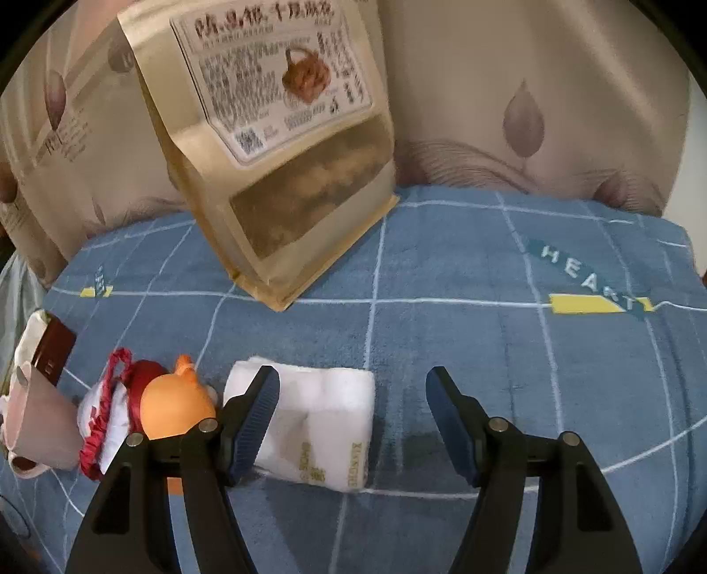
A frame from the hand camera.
Query: Depth-wise, the spot at (x=393, y=325) or the spot at (x=305, y=446): which comes first?
Result: The spot at (x=305, y=446).
Query: Estimate depth: the spot at (x=426, y=527). In mm, please.
Result: 94 mm.
Query: Does the spot at (x=436, y=473) lie farther from the camera than the spot at (x=274, y=353)?
Result: No.
